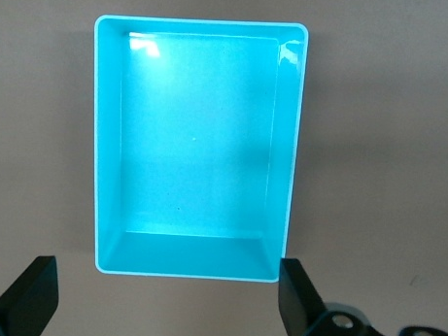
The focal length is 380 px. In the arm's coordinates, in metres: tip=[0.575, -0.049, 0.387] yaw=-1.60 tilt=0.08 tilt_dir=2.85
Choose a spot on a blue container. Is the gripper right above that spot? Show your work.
Blue container: pixel (198, 96)
Going straight down, the gripper lands at: (189, 136)
Offset right in the picture: about 0.014 m
Offset up in the picture: about 0.058 m
Picture right, in the arm's axes = (cos(yaw), sin(yaw)) = (cos(-1.60), sin(-1.60)) = (-0.029, -1.000)
Picture up, in the arm's axes = (-sin(yaw), cos(yaw)) = (1.000, -0.029)
Move = offset right * picture right + offset up * picture up = 0.014 * (-0.029, -1.000) + 0.058 * (1.000, -0.029) = (0.058, -0.016) m
New position = tip + move = (0.575, -0.049) + (0.058, -0.016) = (0.633, -0.065) m
Length of the move = sqrt(0.058^2 + (-0.016)^2) = 0.060 m
Lined up (within 0.02 m)? 0.060 >= 0.02, so no
